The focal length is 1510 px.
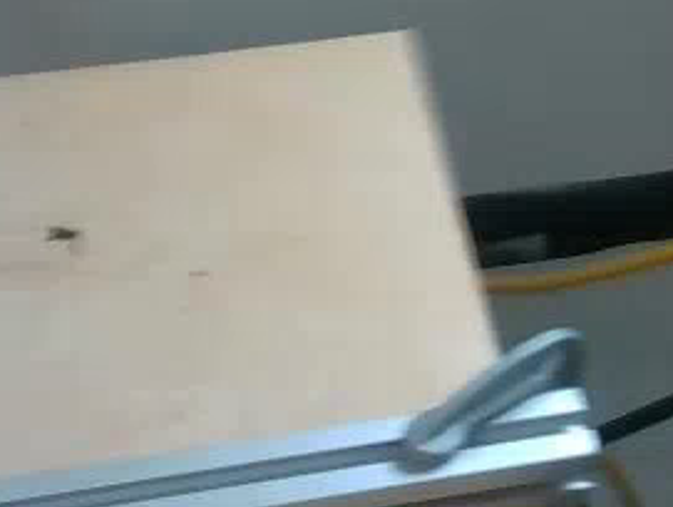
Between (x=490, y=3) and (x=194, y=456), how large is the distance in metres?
0.973

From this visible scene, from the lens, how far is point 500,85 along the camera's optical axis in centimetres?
149.4

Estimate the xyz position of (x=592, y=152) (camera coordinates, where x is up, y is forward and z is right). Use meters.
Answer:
(0.104, 1.589, 0.266)

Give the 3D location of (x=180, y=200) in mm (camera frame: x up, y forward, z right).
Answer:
(22, 638, -65)

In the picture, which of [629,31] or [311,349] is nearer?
[311,349]

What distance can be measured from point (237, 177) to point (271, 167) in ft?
0.051

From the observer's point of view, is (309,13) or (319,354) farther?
(309,13)

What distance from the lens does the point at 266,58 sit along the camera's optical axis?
70.1 centimetres

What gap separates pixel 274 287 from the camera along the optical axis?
603mm

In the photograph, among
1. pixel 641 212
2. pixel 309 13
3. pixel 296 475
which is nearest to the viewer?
pixel 296 475

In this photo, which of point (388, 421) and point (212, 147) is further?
point (212, 147)

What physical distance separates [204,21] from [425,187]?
2.512ft

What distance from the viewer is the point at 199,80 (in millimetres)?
690

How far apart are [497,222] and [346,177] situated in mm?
1039

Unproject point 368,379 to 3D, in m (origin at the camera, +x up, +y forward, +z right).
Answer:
(-0.047, 0.570, 0.012)

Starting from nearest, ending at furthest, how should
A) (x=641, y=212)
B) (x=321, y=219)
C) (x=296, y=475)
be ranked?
(x=296, y=475), (x=321, y=219), (x=641, y=212)

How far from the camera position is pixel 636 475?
59.91 inches

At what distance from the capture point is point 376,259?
614 mm

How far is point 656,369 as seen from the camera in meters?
1.612

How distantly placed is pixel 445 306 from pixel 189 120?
0.154 meters

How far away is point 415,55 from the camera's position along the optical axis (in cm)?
70.3

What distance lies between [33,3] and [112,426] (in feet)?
2.739

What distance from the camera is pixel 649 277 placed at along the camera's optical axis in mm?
1704
